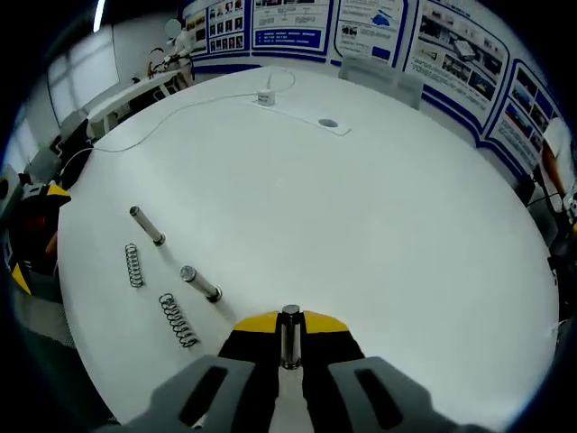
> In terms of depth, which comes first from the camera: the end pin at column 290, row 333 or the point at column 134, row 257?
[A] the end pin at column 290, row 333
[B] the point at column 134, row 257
A
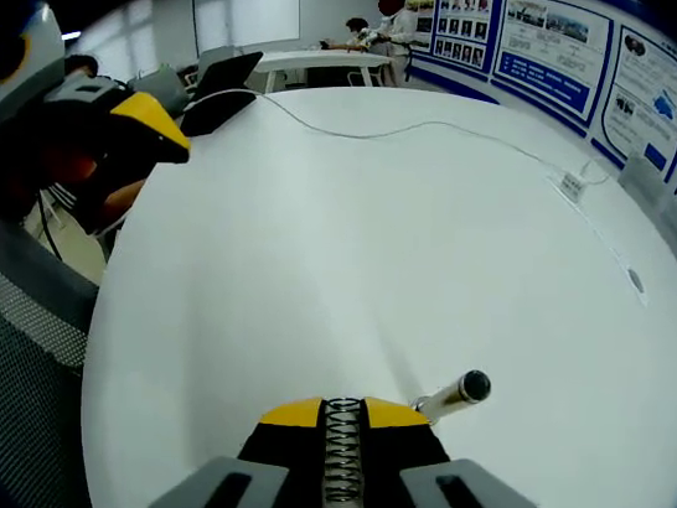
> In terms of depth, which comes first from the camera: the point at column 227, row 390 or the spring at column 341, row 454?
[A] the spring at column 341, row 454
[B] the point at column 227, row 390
A
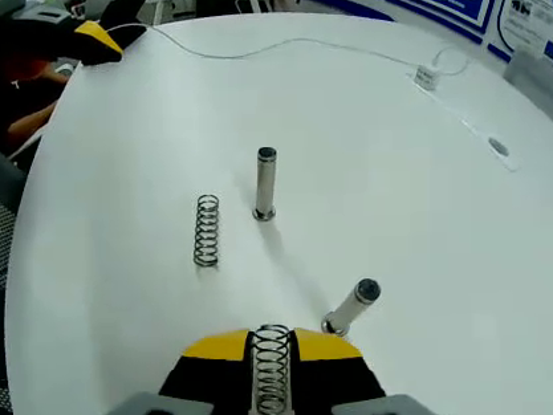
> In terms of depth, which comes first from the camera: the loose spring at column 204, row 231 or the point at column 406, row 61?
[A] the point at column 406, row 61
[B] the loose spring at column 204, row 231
B
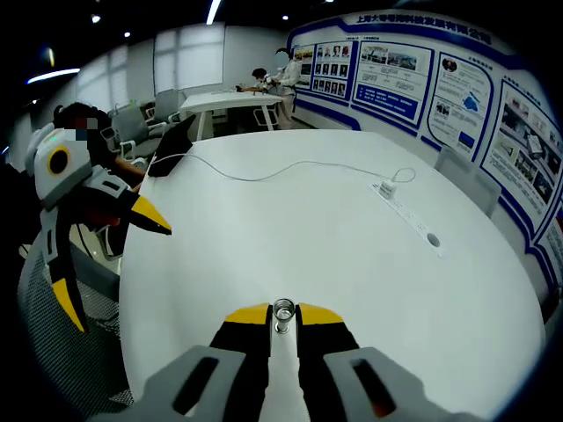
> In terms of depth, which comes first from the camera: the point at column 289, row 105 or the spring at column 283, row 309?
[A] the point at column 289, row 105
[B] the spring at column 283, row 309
B
